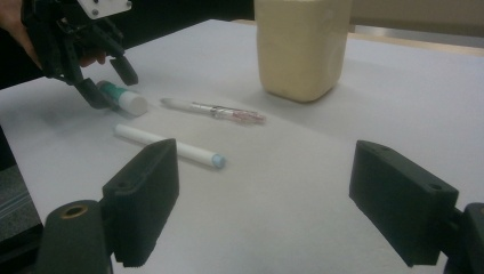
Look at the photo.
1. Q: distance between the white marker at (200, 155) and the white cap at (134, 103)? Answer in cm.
13.3
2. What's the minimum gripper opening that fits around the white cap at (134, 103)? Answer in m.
0.022
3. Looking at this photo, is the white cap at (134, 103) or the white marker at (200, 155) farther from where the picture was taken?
white cap
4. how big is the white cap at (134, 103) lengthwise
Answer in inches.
1.4
